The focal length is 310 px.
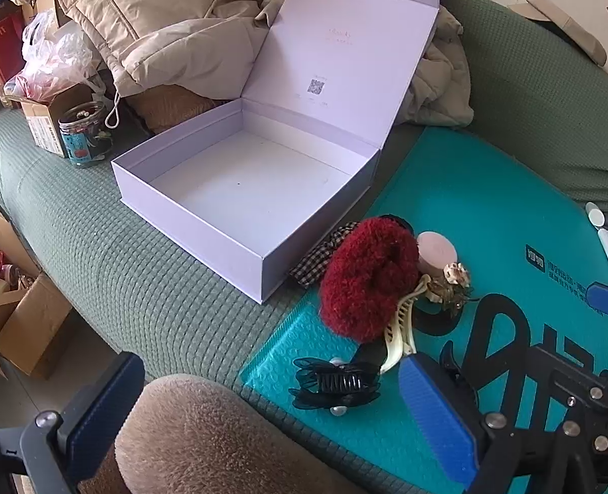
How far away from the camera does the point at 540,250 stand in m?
0.378

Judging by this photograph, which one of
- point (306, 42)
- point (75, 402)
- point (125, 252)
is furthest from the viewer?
point (306, 42)

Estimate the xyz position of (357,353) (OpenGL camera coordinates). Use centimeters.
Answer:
(4.6, -8.7, -24.5)

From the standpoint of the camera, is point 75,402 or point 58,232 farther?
point 58,232

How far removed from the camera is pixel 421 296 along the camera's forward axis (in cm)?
29.6

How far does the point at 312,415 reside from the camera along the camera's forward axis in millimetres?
206

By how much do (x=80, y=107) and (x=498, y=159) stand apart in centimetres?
78.0

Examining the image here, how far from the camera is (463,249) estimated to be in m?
0.349

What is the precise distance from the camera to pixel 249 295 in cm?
27.2

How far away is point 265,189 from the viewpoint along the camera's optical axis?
14.63 inches

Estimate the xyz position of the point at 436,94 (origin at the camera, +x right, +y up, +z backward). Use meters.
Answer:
(0.260, 0.292, -0.510)

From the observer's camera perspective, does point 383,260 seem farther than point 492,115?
No

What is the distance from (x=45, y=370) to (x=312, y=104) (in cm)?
78.5

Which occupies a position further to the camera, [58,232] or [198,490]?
[58,232]

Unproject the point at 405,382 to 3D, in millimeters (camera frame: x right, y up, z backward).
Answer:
(39, -50, -105)

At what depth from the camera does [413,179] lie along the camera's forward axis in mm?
428

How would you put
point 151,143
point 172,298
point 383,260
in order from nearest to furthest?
point 383,260 < point 172,298 < point 151,143

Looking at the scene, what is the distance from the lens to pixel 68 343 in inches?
22.34

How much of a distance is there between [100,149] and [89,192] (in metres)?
0.086

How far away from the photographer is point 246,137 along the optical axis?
0.450 meters

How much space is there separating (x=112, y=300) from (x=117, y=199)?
0.438ft

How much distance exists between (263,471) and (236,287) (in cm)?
16.6

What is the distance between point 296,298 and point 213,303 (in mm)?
75
